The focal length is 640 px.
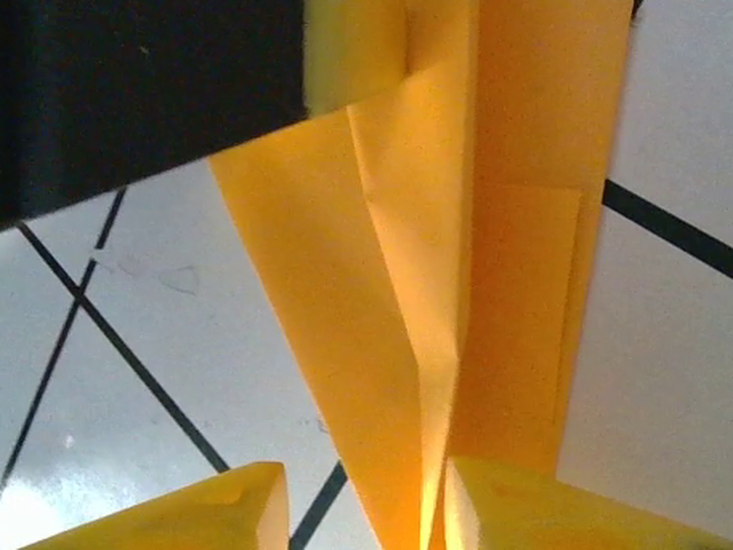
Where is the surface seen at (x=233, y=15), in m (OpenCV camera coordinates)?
(-0.016, -0.030, 0.073)

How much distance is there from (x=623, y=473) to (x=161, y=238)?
123 mm

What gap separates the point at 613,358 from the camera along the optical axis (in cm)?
10.6

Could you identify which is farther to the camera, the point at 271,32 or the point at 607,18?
the point at 607,18

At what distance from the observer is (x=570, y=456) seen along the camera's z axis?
11.0 cm

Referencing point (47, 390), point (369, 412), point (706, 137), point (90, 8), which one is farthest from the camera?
point (47, 390)

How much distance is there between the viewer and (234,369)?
0.500ft

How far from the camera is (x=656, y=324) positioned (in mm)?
102

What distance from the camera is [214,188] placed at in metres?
0.16

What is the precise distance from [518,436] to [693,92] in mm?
64

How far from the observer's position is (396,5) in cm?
10.9

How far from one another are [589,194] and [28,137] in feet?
0.28

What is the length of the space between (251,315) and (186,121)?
83mm

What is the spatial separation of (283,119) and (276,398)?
0.08 m

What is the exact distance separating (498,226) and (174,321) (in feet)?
0.30

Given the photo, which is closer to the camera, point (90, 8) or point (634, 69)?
point (90, 8)

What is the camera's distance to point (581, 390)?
10.9 cm

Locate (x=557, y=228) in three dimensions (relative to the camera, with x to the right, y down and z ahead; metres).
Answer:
(0.033, -0.008, 0.110)

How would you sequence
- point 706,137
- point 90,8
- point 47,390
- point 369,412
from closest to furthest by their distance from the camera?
1. point 90,8
2. point 706,137
3. point 369,412
4. point 47,390

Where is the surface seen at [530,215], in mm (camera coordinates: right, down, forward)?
(29, -10, 112)

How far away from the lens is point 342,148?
0.13 m

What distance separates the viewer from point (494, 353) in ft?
0.38
